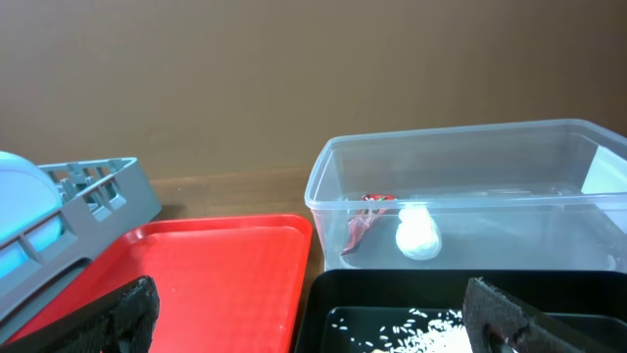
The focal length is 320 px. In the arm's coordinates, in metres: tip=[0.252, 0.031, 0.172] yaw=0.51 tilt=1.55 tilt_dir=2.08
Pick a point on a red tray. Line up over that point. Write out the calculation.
Red tray: pixel (225, 264)
Spot straight below the gripper: below the picture
Gap right in the picture: about -0.139 m
Gap up in the picture: about 0.246 m
Picture right, in the arm's axes = (cos(yaw), sin(yaw)) = (cos(0.51), sin(0.51)) = (0.873, 0.488)
Picture up, in the arm's axes = (-sin(yaw), cos(yaw)) = (-0.488, 0.873)
Move = gap right * picture right + gap up * picture up = -0.139 * (0.873, 0.488) + 0.246 * (-0.488, 0.873) = (-0.241, 0.147) m
Goal = tip + move = (0.252, 0.031) + (-0.241, 0.147) = (0.011, 0.178) m
Length of the move = sqrt((-0.241)^2 + 0.147^2) = 0.282 m
Lined up to begin with (within 0.02 m)? 0.282 >= 0.02, so no
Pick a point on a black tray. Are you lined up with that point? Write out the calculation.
Black tray: pixel (582, 297)
Spot straight below the gripper: below the picture
Gap right in the picture: about 0.205 m
Gap up in the picture: about 0.124 m
Picture right, in the arm's axes = (cos(yaw), sin(yaw)) = (cos(0.51), sin(0.51)) = (0.873, 0.488)
Picture up, in the arm's axes = (-sin(yaw), cos(yaw)) = (-0.488, 0.873)
Move = gap right * picture right + gap up * picture up = 0.205 * (0.873, 0.488) + 0.124 * (-0.488, 0.873) = (0.118, 0.208) m
Goal = tip + move = (0.252, 0.031) + (0.118, 0.208) = (0.370, 0.239) m
Length of the move = sqrt(0.118^2 + 0.208^2) = 0.239 m
Lined up (within 0.02 m)? 0.239 >= 0.02, so no
